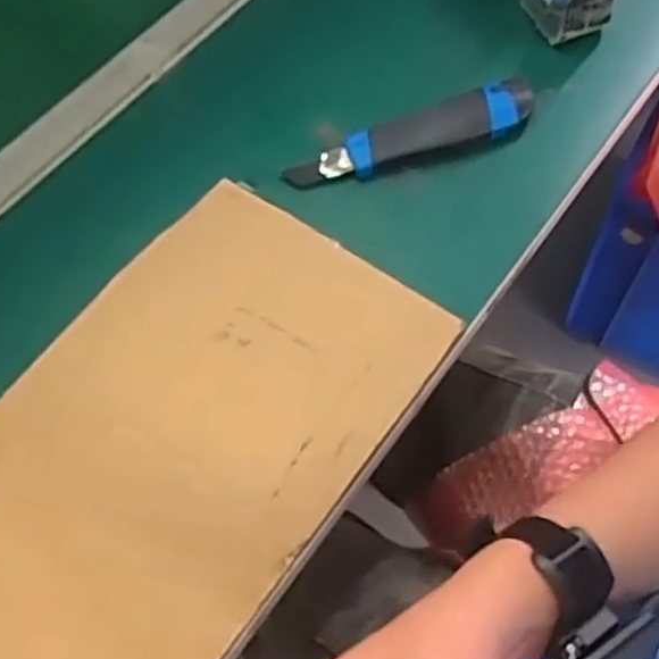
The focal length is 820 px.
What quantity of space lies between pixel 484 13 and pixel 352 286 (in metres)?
0.34

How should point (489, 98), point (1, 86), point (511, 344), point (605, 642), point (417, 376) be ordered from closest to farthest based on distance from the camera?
point (605, 642), point (417, 376), point (489, 98), point (511, 344), point (1, 86)

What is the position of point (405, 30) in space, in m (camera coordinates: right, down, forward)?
(0.073, -0.288, 0.783)

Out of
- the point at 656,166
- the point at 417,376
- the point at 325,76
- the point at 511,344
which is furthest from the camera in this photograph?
the point at 511,344

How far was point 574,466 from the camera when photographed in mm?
565

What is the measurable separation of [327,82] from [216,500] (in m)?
0.46

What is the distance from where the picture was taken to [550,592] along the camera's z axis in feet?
1.23

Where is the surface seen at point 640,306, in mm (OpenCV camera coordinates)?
(457, -34, 1172)

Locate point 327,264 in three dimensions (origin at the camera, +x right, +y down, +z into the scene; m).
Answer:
(0.000, -0.042, 0.528)

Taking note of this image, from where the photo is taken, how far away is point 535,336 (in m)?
1.28

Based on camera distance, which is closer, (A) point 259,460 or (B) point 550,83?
(A) point 259,460

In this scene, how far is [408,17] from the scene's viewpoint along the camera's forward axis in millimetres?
781

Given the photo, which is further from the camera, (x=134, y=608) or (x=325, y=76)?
(x=325, y=76)

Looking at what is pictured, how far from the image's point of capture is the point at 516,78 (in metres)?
0.60

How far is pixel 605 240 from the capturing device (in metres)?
1.07

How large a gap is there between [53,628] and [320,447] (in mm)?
165

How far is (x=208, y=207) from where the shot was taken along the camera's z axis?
0.56m

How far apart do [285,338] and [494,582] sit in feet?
0.66

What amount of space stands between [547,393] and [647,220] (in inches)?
20.44

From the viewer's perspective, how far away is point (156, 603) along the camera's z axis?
1.458ft

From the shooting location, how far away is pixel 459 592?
370 mm

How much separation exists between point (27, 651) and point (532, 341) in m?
0.98

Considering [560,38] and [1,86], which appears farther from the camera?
[1,86]
